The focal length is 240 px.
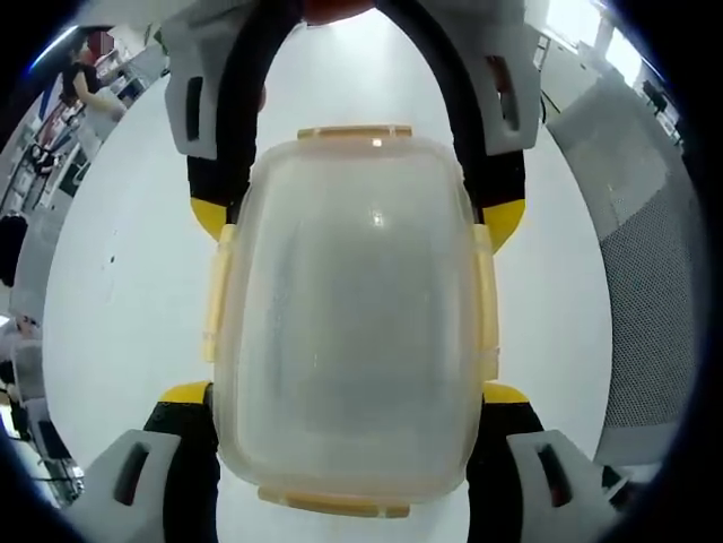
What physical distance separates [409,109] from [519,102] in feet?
0.686

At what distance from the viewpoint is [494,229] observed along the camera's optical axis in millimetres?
90

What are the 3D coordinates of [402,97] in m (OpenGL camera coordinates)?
(0.056, 0.205, -0.220)

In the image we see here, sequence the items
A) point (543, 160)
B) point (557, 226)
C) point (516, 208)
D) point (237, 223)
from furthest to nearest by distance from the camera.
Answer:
point (543, 160) > point (557, 226) > point (237, 223) > point (516, 208)

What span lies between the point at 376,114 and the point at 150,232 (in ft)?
0.924

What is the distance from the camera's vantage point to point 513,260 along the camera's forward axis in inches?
6.12

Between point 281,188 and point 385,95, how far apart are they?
0.622ft

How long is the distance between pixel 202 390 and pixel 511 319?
188mm

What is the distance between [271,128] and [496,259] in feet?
0.838

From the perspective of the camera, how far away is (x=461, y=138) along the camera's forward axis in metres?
0.067

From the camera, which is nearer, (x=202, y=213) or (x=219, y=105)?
(x=219, y=105)

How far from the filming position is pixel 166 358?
15.3 centimetres

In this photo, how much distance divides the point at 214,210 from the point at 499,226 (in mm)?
127

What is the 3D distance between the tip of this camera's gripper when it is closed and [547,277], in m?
0.168

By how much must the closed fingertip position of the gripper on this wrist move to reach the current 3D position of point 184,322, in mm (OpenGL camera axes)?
(-140, 9, -37)

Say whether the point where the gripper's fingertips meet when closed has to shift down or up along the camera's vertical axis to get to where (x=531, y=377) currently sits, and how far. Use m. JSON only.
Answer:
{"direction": "down", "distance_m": 0.025}

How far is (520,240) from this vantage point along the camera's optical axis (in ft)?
0.524

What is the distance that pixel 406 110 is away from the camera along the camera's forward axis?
0.695 feet

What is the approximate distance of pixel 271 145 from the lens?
0.208m

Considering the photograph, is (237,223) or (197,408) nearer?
(197,408)

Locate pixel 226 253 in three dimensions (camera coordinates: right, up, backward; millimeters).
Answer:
(-57, 9, -96)

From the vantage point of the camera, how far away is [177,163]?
225 millimetres

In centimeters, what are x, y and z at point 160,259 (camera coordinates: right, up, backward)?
(-19.5, 1.4, -18.2)

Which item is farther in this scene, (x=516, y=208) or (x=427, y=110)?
(x=427, y=110)

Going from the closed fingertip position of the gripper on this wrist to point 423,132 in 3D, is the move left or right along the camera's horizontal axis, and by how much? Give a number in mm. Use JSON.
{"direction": "right", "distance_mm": 69}

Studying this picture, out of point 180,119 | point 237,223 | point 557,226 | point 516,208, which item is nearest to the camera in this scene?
point 180,119

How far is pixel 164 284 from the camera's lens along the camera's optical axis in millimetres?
174
